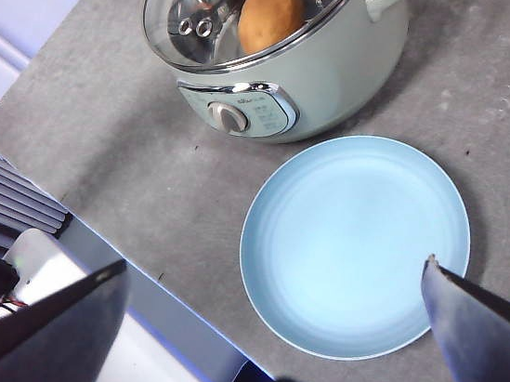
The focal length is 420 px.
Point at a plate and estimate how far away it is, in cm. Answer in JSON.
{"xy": [355, 202], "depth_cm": 39.2}
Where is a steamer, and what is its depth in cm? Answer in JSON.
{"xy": [326, 89], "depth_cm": 36.9}
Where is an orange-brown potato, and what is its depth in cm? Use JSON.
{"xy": [271, 11], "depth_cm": 40.4}
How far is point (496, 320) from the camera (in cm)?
9.6
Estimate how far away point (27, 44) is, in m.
1.313
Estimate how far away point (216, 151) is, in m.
0.497
